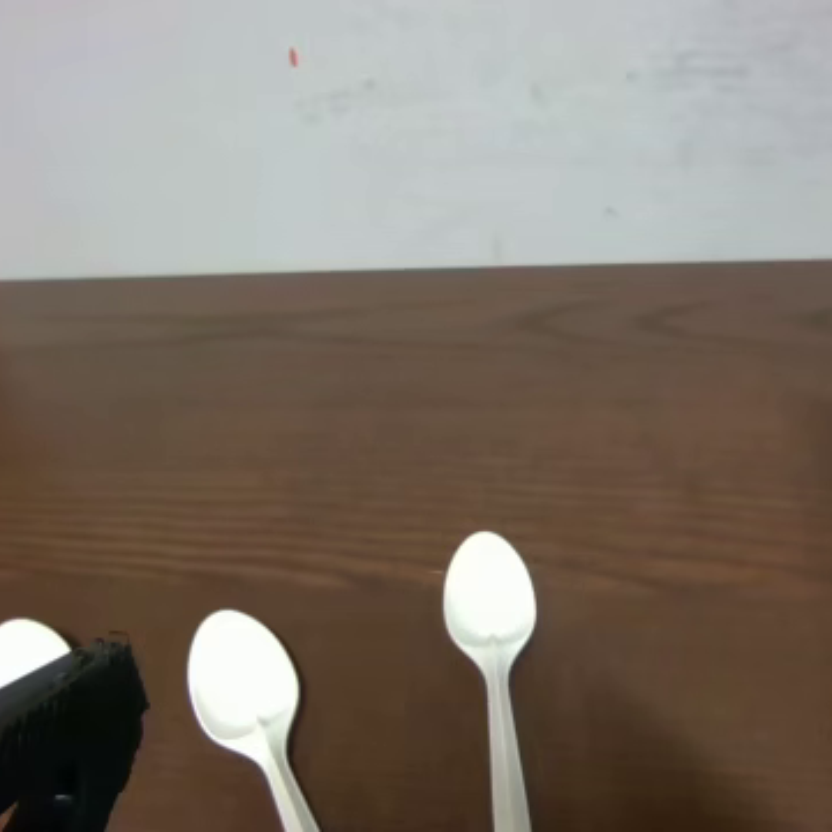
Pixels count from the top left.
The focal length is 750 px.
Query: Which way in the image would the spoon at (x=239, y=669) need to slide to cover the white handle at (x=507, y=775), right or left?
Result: right
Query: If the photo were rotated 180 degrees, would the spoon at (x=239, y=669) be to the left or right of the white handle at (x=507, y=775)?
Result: right
